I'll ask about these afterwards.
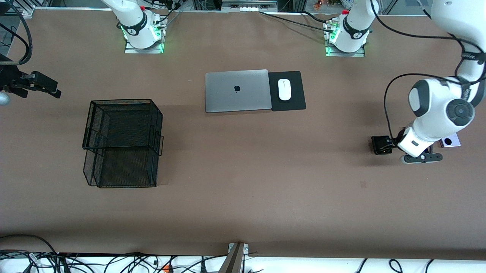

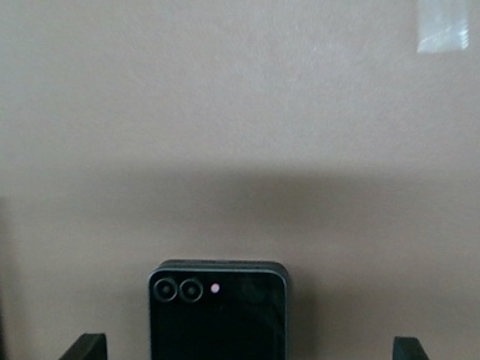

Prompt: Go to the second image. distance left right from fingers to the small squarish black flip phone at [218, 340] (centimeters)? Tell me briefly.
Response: Should be 2.2 cm to the left.

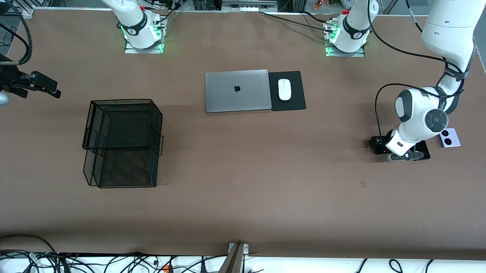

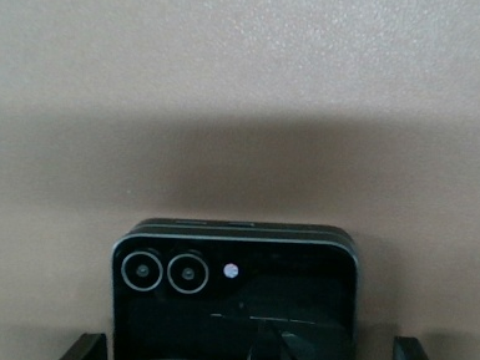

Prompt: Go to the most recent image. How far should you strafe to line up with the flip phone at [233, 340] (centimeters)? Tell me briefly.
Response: Looks like 0.3 cm to the left.

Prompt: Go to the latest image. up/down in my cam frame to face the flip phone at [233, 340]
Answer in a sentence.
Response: Shift up.

